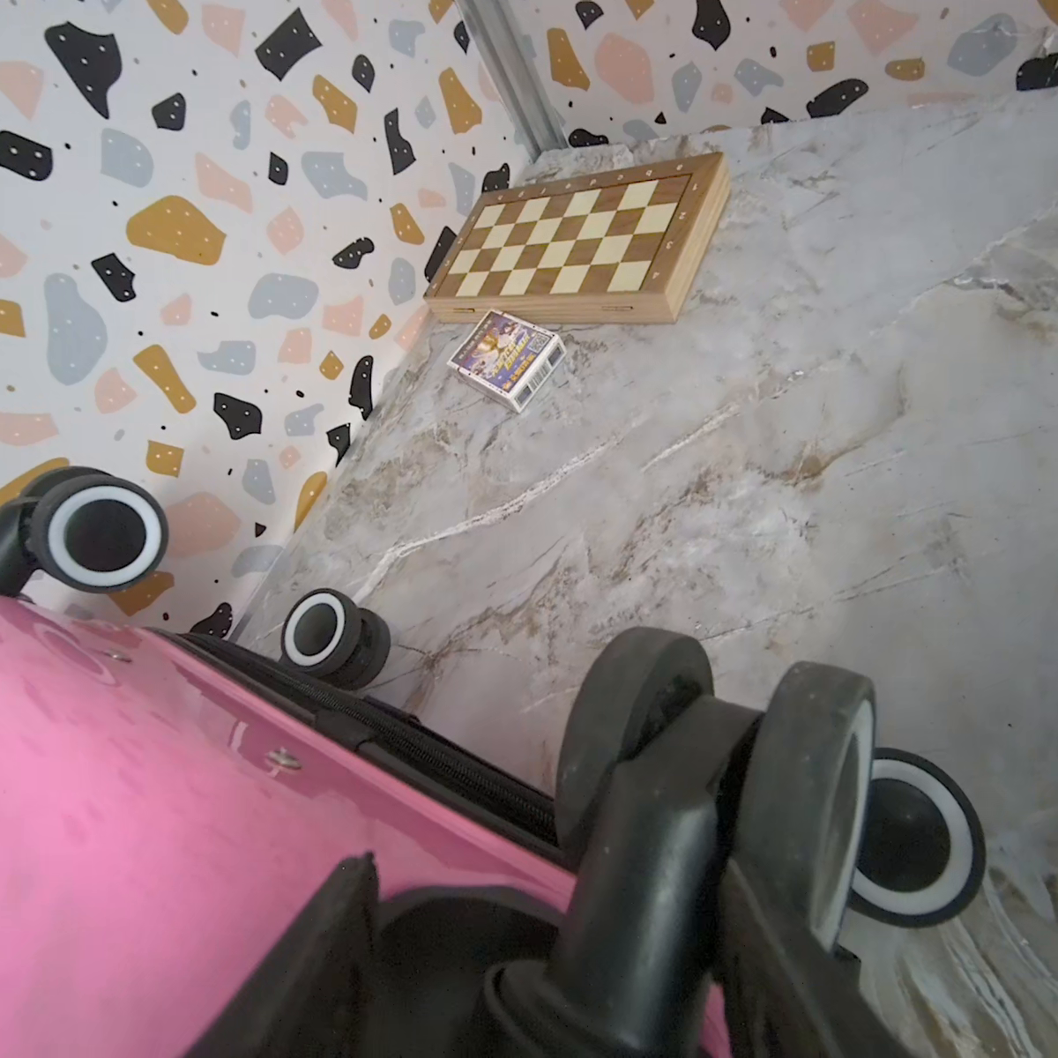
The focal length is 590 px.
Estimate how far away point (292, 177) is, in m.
0.486
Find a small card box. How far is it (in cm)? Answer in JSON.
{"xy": [505, 360], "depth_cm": 45.8}
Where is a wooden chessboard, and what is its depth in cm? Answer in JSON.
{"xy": [582, 243], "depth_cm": 45.5}
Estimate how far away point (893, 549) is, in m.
0.289
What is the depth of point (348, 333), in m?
0.551
